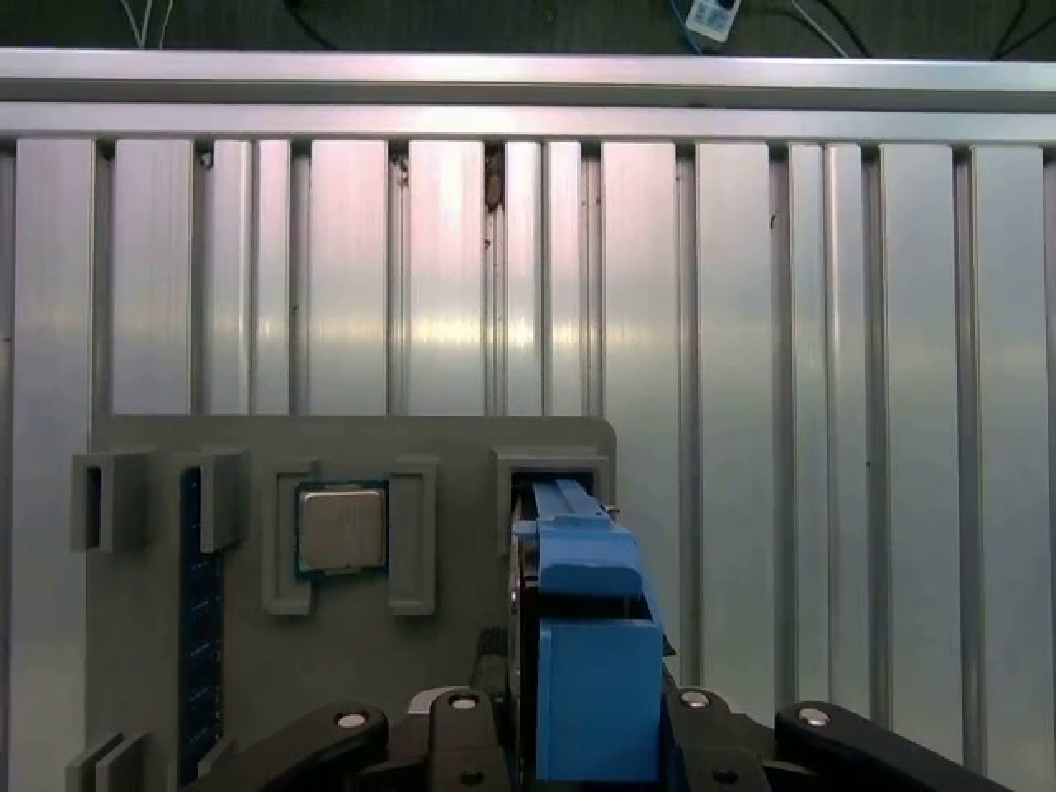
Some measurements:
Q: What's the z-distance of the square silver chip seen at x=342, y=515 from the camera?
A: Its depth is about 0.25 m.
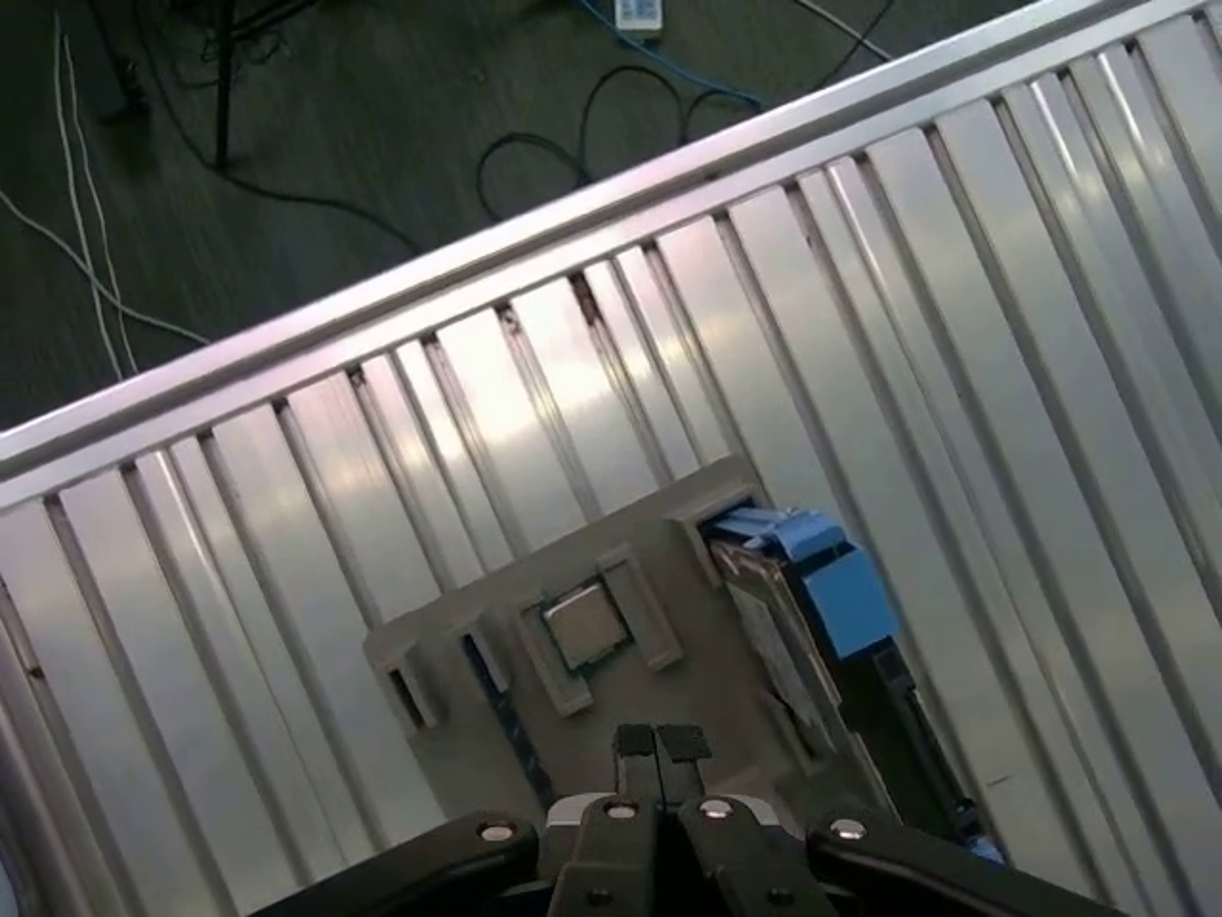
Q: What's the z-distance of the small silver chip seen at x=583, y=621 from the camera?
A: Its depth is about 0.36 m.
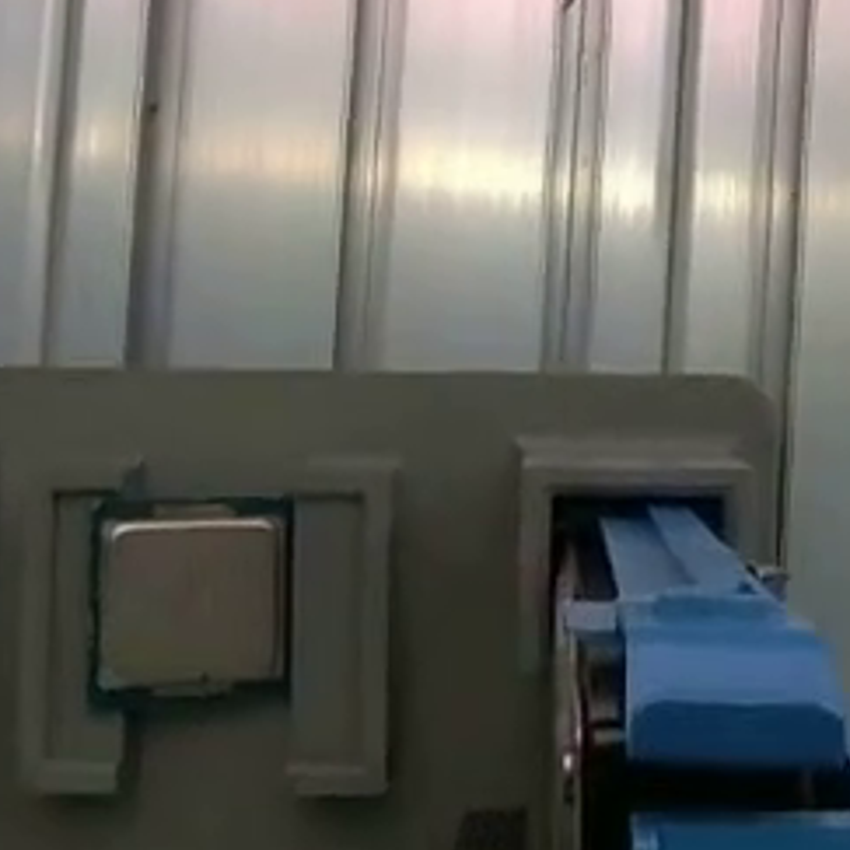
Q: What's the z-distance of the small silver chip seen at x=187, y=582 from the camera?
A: Its depth is about 0.25 m.
